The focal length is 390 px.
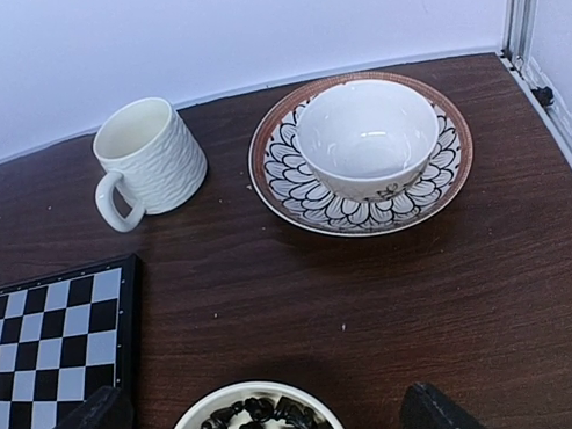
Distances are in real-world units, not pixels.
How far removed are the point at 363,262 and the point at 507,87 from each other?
0.290m

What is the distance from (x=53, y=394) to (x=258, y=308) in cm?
20.3

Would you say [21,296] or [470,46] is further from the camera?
[470,46]

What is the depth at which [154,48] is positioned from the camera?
1.519ft

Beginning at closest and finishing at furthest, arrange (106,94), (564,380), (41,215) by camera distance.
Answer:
(564,380) < (41,215) < (106,94)

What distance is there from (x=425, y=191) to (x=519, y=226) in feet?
0.302

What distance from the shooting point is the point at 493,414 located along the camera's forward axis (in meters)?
0.226

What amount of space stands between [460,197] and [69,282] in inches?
15.25

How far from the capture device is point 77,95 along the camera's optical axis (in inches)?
20.04

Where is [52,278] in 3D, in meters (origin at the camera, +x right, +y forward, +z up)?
(-0.245, 0.362, -0.070)

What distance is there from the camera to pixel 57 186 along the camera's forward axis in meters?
0.479

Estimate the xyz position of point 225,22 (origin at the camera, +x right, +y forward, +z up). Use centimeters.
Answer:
(-7.2, 44.3, 23.7)

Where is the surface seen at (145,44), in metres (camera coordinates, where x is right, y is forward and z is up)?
(-0.181, 0.458, 0.222)

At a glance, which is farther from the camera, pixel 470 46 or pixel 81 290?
pixel 470 46

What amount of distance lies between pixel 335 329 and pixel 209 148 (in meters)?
0.257

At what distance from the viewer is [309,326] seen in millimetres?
299

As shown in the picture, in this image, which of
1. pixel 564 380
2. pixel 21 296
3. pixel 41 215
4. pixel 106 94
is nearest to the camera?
pixel 564 380

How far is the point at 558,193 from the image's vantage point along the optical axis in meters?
0.312

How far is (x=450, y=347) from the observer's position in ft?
0.864

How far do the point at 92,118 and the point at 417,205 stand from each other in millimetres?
484

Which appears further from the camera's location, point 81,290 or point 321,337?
point 81,290

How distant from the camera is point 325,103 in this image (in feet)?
1.113

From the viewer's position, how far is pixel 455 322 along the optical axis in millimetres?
273
